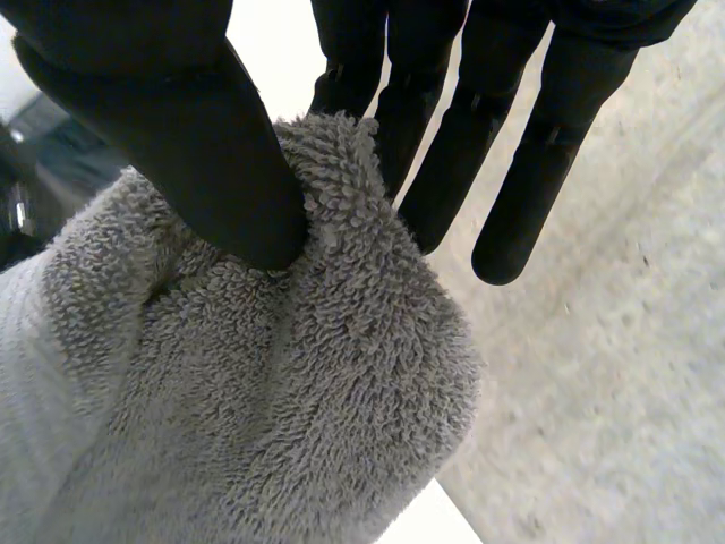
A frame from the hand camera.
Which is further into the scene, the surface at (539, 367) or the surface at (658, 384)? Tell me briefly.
The surface at (539, 367) is further away.

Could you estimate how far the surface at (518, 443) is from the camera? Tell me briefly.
It's about 614 mm away.

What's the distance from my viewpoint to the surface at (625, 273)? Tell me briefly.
It's roughly 583 mm from the lens.

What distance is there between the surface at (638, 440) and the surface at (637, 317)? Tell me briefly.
approx 149 mm

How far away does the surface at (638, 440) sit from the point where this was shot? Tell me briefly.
About 537 mm.

